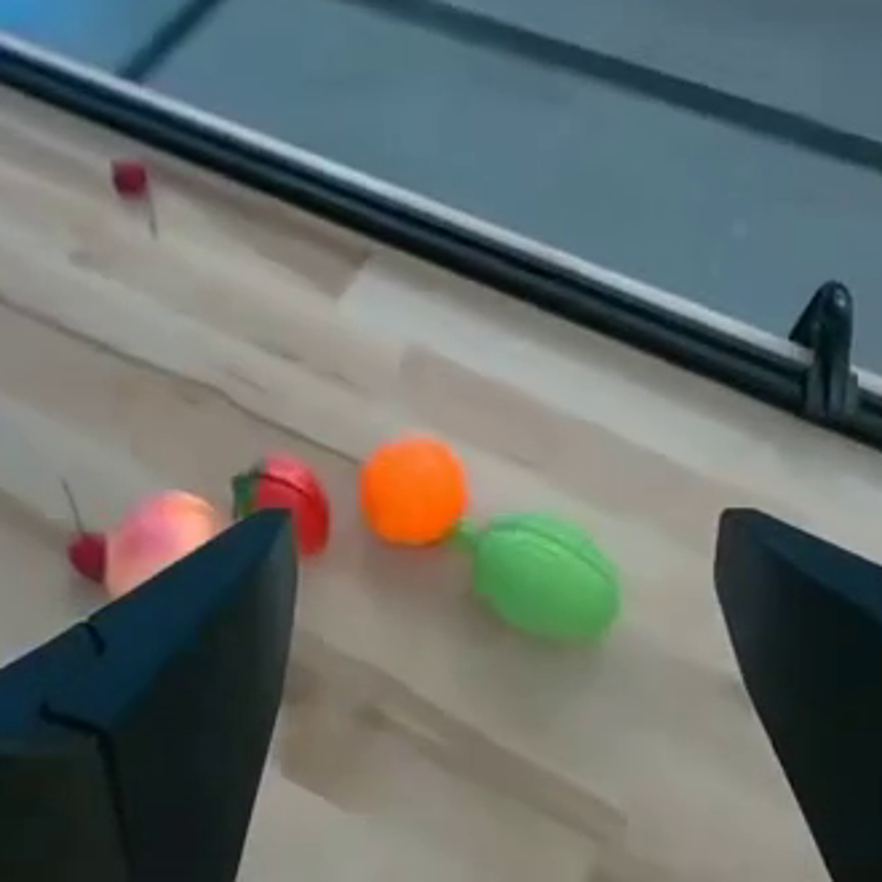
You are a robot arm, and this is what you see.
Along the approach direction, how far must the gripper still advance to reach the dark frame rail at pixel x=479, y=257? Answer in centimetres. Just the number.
39.8

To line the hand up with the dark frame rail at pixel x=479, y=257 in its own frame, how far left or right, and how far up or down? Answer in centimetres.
right by 0.6 and down by 4.3

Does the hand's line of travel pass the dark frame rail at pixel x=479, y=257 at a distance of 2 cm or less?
no

